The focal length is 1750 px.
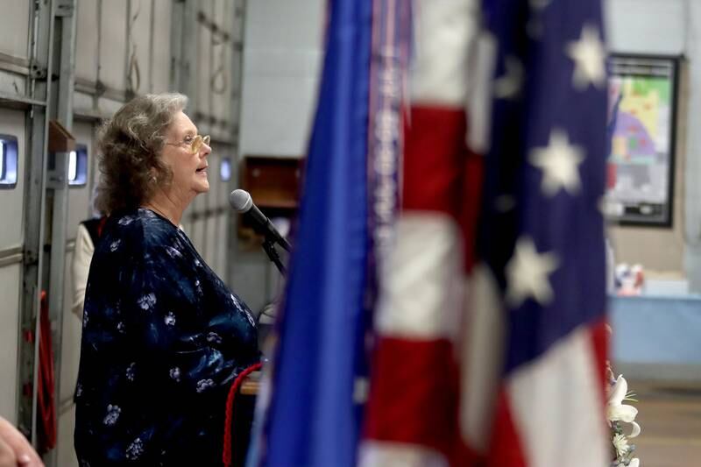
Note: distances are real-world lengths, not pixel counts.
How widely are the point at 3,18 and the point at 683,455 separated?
19.9 feet

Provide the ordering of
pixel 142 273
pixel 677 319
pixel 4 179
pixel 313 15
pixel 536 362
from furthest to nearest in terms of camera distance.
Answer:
pixel 313 15
pixel 677 319
pixel 4 179
pixel 142 273
pixel 536 362

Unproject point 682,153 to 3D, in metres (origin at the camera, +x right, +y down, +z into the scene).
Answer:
(3.28, -0.79, 17.26)

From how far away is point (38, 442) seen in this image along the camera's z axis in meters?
6.85

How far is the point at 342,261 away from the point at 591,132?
0.30m

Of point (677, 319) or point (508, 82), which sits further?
point (677, 319)

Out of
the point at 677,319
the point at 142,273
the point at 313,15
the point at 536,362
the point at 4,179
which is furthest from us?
the point at 313,15

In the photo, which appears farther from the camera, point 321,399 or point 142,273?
point 142,273

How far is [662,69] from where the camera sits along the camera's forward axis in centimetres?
1730

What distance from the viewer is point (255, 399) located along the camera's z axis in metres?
3.76

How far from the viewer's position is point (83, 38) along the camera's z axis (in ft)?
25.4

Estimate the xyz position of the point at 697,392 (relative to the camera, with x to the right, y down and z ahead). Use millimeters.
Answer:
(2859, 1312, 14376)

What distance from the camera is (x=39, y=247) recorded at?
6621 millimetres

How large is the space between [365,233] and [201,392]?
1.90m

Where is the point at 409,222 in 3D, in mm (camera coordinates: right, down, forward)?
(63, -11, 1857)

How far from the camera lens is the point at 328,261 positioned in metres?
1.88

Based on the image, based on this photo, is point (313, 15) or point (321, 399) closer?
point (321, 399)

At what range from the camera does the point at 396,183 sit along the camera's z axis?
6.25 ft

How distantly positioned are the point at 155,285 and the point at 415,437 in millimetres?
1906

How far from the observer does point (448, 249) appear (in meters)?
1.88

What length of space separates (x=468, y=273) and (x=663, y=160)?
15.7 metres

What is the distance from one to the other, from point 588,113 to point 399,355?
33 centimetres

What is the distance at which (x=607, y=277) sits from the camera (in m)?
1.91
